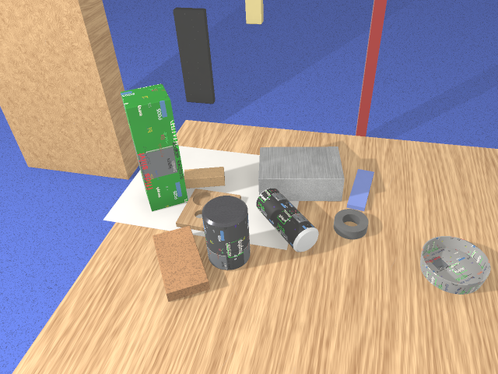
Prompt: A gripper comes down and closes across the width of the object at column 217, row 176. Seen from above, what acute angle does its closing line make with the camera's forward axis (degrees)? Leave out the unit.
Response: 4

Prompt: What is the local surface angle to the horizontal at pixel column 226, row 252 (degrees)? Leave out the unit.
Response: 90

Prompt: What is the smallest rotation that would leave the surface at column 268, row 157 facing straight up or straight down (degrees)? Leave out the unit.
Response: 0

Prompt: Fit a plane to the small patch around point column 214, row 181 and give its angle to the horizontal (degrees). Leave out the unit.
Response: 88

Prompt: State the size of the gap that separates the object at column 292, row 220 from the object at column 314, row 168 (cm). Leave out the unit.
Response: 0.9

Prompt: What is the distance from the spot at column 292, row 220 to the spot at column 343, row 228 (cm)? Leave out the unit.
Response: 10.0

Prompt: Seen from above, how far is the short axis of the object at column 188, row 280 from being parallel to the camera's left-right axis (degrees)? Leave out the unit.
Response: 17

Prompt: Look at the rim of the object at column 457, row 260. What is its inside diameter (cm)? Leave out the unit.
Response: 10.0

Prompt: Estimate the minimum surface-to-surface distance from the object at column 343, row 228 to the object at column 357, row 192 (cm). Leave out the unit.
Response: 2.2

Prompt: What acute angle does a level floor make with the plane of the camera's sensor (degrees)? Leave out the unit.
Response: 51

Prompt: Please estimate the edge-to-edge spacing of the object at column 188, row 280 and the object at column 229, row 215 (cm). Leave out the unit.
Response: 1.4

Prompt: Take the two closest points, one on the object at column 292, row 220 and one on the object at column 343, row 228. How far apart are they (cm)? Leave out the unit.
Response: 4.7

